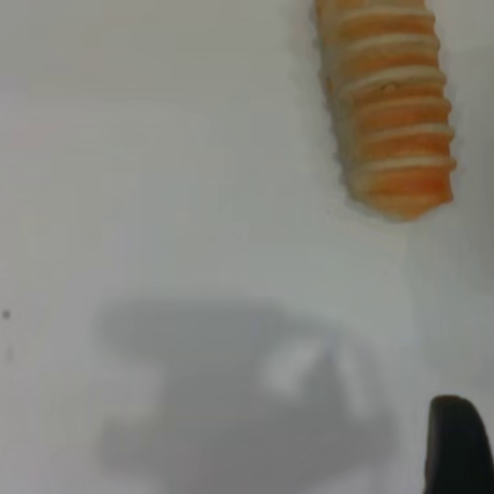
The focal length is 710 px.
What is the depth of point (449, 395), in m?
0.405
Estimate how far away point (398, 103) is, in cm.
37.1
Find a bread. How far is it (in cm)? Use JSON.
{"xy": [384, 78], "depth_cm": 37.1}
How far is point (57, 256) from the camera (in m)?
0.380
